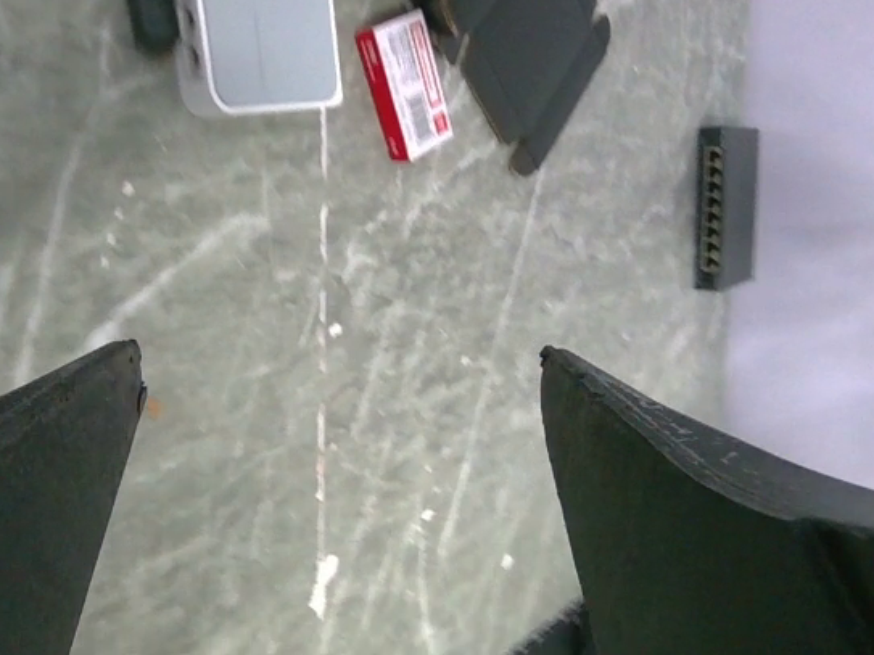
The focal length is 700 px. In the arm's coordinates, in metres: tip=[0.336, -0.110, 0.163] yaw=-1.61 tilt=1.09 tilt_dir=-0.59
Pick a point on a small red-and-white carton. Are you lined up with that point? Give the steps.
Small red-and-white carton: pixel (393, 44)
Spot straight below the gripper: (60, 314)
Gap right in the image ≈ 0.153 m
Gap up in the image ≈ 0.128 m
Image right, in the arm's axes = (cos(yaw), sin(yaw)) = (cos(-1.61), sin(-1.61)) = (-0.039, -0.999)
Image up, in the arm's axes = (-sin(yaw), cos(yaw)) = (0.999, -0.039)
Move = gap right × image right + gap up × image up = 0.153 × (-0.039, -0.999) + 0.128 × (0.999, -0.039) = (0.122, -0.158) m
Goal = tip + move = (0.336, -0.110) + (0.122, -0.158) = (0.458, -0.268) m
Distance to move = √(0.122² + (-0.158)²) = 0.200 m
Lined up (within 0.02 m)? 0.200 ≥ 0.02, so no
